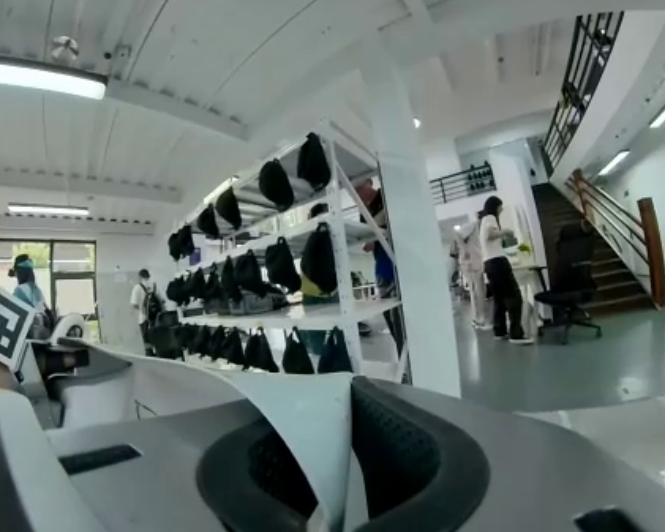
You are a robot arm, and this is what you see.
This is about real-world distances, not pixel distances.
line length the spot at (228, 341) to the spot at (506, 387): 1.8 meters.
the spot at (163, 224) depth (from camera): 4.2 meters.
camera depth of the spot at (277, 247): 1.1 meters.
